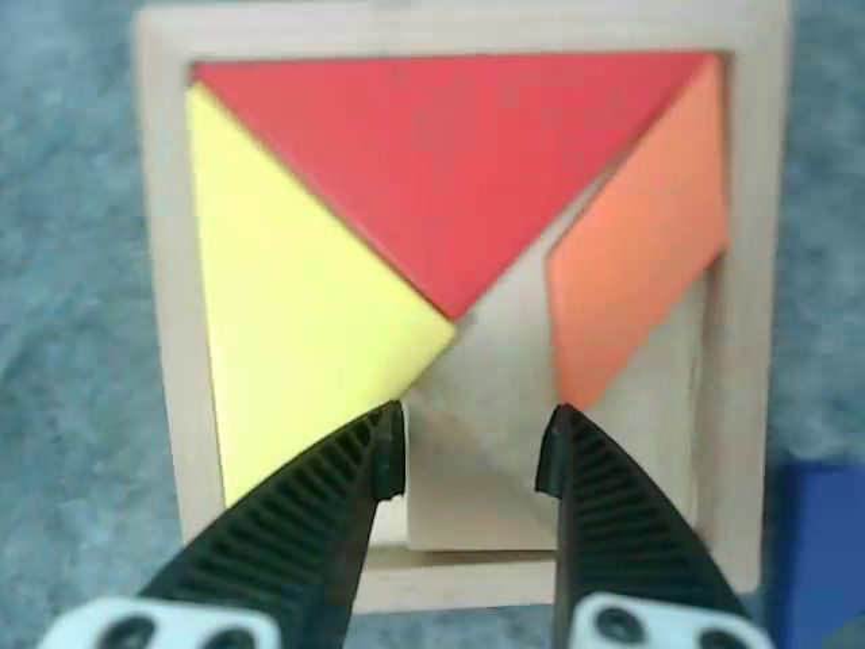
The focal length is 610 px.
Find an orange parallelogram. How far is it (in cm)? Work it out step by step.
Location: (635, 257)
Edge pixels: (594, 196), (695, 276)
Size in the image = √((695 − 594)² + (276 − 196)²) = 129 px
Real size ≈ 2.8 cm
Depth = focal length × real size / size in the image = 610 × 2.8 / 129 = 13.2 cm
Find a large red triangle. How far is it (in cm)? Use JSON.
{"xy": [446, 162], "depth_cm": 12.9}
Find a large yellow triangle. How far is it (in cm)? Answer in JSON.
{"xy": [291, 352], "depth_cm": 13.7}
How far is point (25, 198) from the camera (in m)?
0.139
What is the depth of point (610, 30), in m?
0.125
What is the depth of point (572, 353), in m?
0.135
